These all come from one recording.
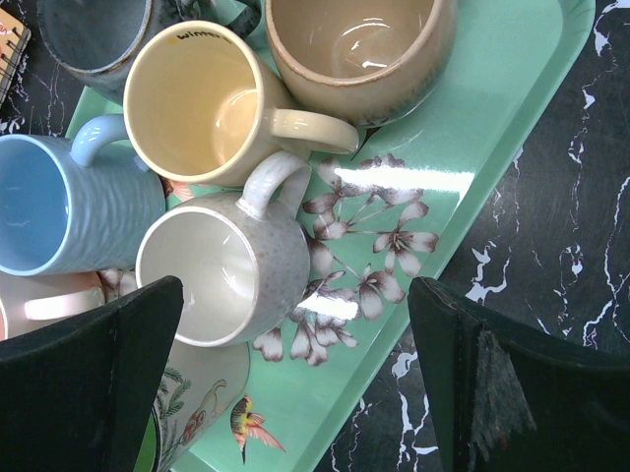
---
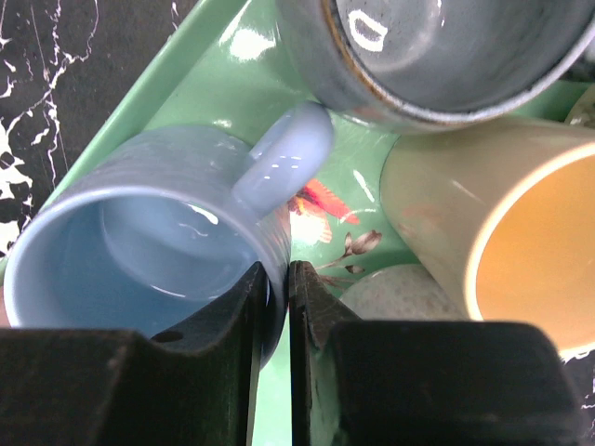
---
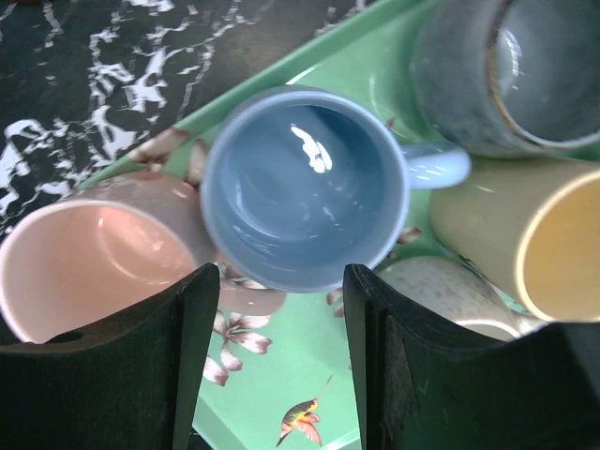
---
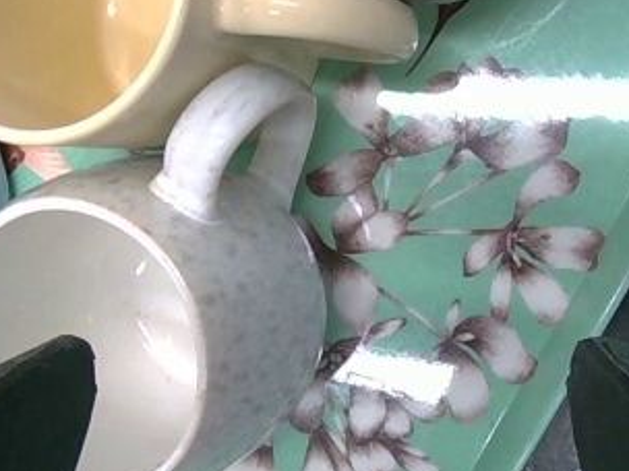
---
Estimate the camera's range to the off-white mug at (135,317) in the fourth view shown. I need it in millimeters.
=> approximately 283 millimeters
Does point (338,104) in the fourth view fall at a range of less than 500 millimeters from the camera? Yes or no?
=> yes
